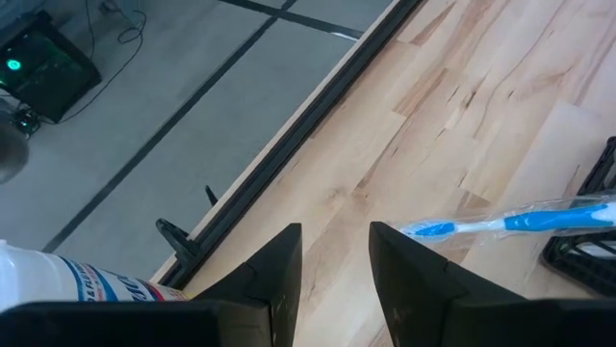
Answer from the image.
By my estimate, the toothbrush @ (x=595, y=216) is 7.2 in from the camera.
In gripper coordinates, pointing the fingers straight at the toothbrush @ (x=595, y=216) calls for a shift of 6.3 in to the right and 1.2 in down.
